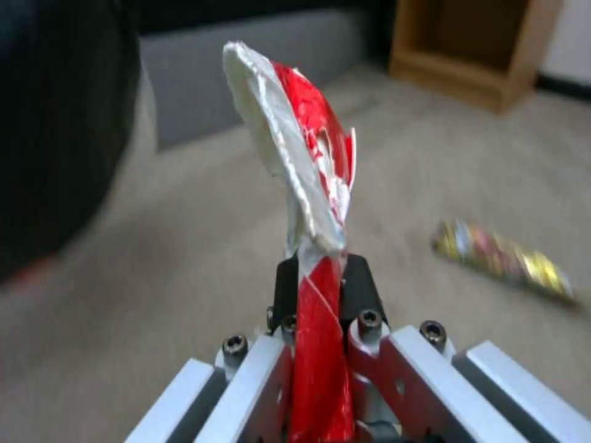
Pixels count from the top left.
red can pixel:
No red can in this image.
measured depth of the snack wrapper located at (501, 259):
44 centimeters.
line length the spot at pixel (519, 272) to the spot at pixel (164, 328):
48 centimeters.
camera range to the spot at pixel (588, 285):
44 centimeters.
